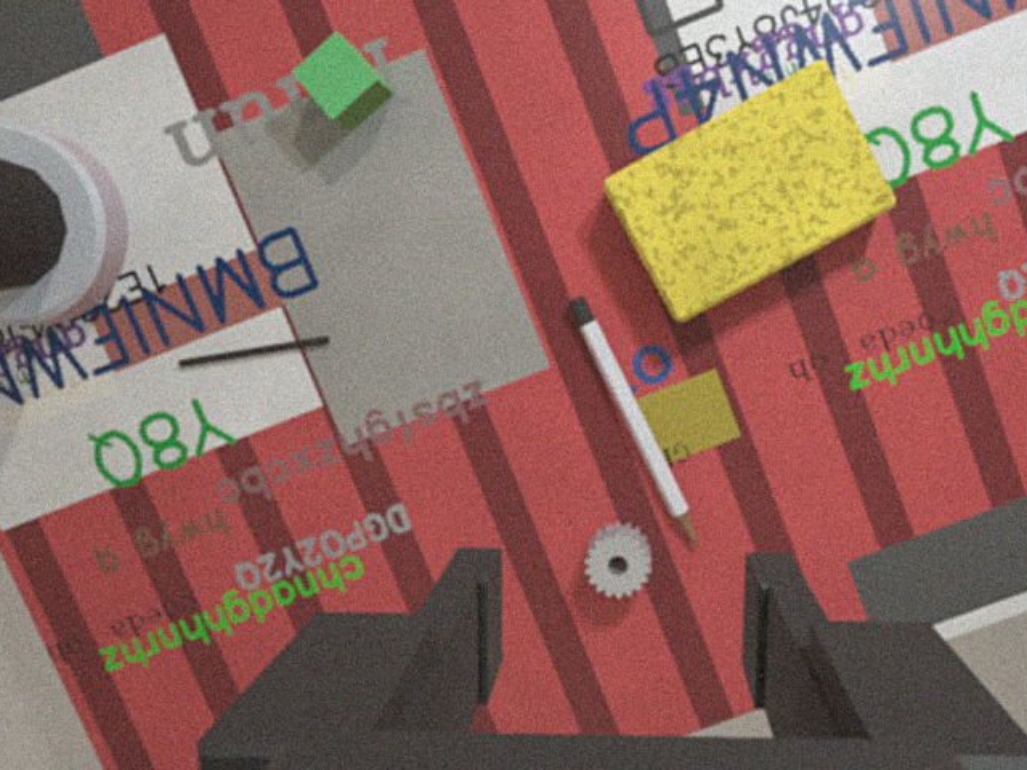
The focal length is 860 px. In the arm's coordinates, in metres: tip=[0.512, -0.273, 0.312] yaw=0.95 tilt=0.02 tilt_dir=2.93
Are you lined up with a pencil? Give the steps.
Pencil: at (631, 413)
Going straight down, the gripper lands at: (630, 423)
Offset right in the picture ~ 0.000 m
Offset up in the picture ~ 0.005 m
Picture right, in the arm's axes = (cos(yaw), sin(yaw)) = (cos(0.95), sin(0.95)) = (0.582, 0.813)
Picture up, in the arm's axes = (-sin(yaw), cos(yaw)) = (-0.813, 0.582)
Move = offset right * picture right + offset up * picture up = 0.000 * (0.582, 0.813) + 0.005 * (-0.813, 0.582) = (-0.004, 0.003) m
New position = tip + move = (0.512, -0.273) + (-0.004, 0.003) = (0.508, -0.270) m
Distance to move = sqrt((-0.004)**2 + 0.003**2) = 0.005 m
Lined up (within 0.02 m)? 0.005 < 0.02, so yes
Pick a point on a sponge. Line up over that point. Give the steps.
Sponge: at (750, 191)
Going straight down, the gripper lands at: (630, 423)
Offset right in the picture ~ 0.050 m
Offset up in the picture ~ 0.104 m
Picture right, in the arm's axes = (cos(yaw), sin(yaw)) = (cos(0.95), sin(0.95)) = (0.582, 0.813)
Picture up, in the arm's axes = (-sin(yaw), cos(yaw)) = (-0.813, 0.582)
Move = offset right * picture right + offset up * picture up = 0.050 * (0.582, 0.813) + 0.104 * (-0.813, 0.582) = (-0.055, 0.101) m
New position = tip + move = (0.512, -0.273) + (-0.055, 0.101) = (0.457, -0.172) m
Distance to move = sqrt((-0.055)**2 + 0.101**2) = 0.115 m
Lined up already (within 0.02 m)? 0.115 >= 0.02, so no
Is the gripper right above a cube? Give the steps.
Cube: at (342, 82)
Going straight down, the gripper lands at: (630, 423)
Offset right in the picture ~ -0.126 m
Offset up in the picture ~ 0.147 m
Picture right, in the arm's axes = (cos(yaw), sin(yaw)) = (cos(0.95), sin(0.95)) = (0.582, 0.813)
Picture up, in the arm's axes = (-sin(yaw), cos(yaw)) = (-0.813, 0.582)
Move = offset right * picture right + offset up * picture up = -0.126 * (0.582, 0.813) + 0.147 * (-0.813, 0.582) = (-0.193, -0.017) m
New position = tip + move = (0.512, -0.273) + (-0.193, -0.017) = (0.319, -0.290) m
Distance to move = sqrt((-0.193)**2 + (-0.017)**2) = 0.194 m
Lined up (within 0.02 m)? 0.194 >= 0.02, so no
